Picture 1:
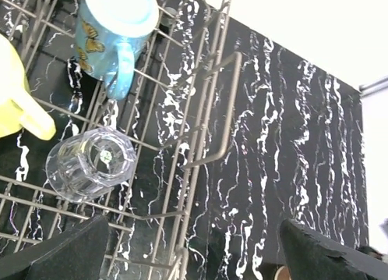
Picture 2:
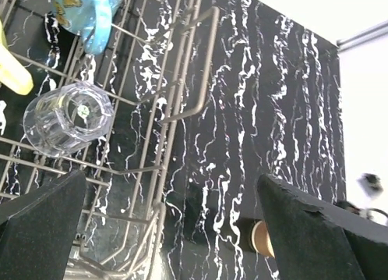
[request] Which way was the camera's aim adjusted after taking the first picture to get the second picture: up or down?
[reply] down
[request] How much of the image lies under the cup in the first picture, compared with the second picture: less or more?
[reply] less
